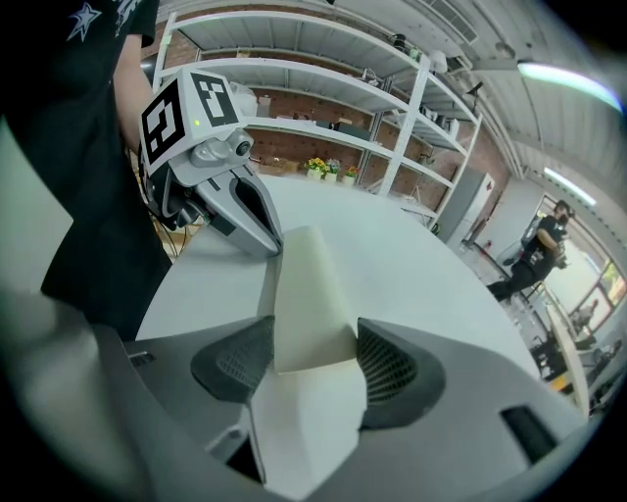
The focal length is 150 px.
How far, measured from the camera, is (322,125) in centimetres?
95.1

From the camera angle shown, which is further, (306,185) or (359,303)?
(306,185)

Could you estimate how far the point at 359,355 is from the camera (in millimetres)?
82

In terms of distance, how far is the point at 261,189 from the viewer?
0.596 ft

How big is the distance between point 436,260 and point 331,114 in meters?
1.796

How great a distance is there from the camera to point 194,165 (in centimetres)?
10.1

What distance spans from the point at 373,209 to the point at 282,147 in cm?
152.3

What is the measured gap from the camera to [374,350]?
0.072 m

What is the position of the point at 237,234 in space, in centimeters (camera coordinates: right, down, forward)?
(-8.0, -1.4, 14.2)

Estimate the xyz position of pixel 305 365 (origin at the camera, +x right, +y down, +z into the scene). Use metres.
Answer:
(-0.006, 0.075, 0.081)

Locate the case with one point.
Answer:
(308, 279)

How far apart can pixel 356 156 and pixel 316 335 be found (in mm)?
2003

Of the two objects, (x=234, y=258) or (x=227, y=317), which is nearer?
(x=227, y=317)

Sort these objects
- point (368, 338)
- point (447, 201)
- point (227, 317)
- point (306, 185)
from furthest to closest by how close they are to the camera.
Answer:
point (447, 201), point (306, 185), point (227, 317), point (368, 338)

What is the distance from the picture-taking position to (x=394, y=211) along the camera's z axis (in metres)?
0.501

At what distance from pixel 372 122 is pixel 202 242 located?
1991 mm

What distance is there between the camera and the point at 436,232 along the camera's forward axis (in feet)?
7.229

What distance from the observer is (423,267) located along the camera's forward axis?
0.256 meters
